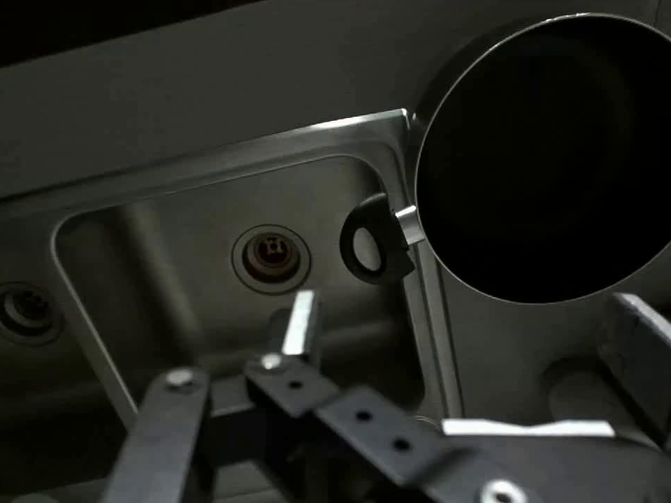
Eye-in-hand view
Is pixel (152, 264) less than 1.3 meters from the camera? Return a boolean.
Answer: true
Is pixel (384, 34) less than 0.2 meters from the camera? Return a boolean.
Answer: false
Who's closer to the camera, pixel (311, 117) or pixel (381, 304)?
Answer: pixel (311, 117)
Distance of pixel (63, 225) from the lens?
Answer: ~0.585 meters
